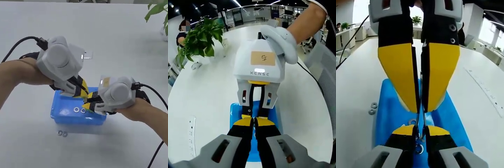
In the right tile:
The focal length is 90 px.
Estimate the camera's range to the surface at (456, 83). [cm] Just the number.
28.4
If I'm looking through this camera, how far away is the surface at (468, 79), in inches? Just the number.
12.5
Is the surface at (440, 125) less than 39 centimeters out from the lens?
Yes.
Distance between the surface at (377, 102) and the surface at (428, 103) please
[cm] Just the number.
16.1
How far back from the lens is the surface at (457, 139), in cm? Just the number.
11.1
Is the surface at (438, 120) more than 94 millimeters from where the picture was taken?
Yes.
